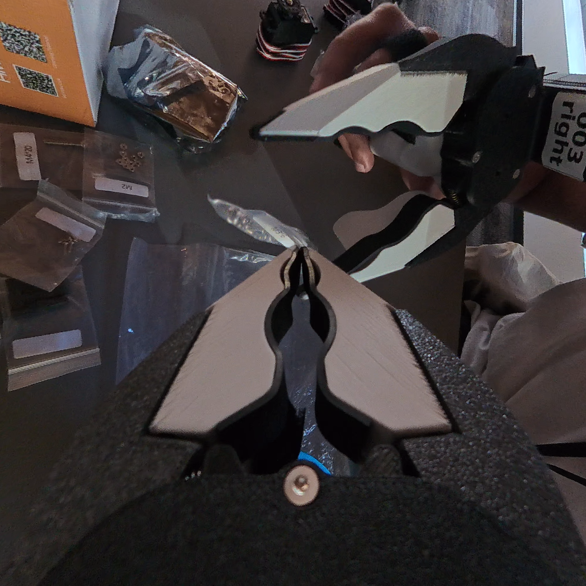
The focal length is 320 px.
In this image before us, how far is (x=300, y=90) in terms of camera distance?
0.295 m

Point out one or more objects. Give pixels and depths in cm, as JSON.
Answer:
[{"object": "crinkled foil bag", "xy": [177, 98], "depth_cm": 21.9}, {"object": "orange box", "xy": [5, 36], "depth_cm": 15.0}]

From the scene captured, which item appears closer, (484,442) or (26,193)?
(484,442)

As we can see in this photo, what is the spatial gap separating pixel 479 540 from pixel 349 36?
8.05 inches

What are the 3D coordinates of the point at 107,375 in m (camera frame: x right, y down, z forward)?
(-0.108, 0.047, 0.193)

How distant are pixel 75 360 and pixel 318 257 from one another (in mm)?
157

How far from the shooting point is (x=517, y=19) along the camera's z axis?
2299 mm

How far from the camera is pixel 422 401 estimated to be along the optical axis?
0.227ft

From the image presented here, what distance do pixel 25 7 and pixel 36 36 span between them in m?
0.014

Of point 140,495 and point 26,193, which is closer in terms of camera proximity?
point 140,495

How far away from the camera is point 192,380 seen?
0.248 feet

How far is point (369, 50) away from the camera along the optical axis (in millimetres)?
162

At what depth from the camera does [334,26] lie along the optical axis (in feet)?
1.085

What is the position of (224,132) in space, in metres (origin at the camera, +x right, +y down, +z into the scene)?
(-0.051, -0.122, 0.237)

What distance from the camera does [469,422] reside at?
0.065 m

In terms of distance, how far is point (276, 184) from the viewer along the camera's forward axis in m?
0.265

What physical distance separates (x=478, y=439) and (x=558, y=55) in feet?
9.350
